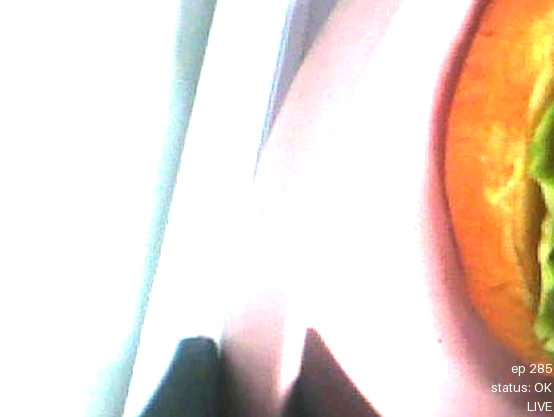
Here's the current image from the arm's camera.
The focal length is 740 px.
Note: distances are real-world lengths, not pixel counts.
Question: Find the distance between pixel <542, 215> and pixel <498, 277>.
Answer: Around 1.4 centimetres

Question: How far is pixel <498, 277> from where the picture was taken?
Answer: Around 13.9 centimetres

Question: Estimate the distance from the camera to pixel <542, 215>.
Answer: Around 13.2 centimetres

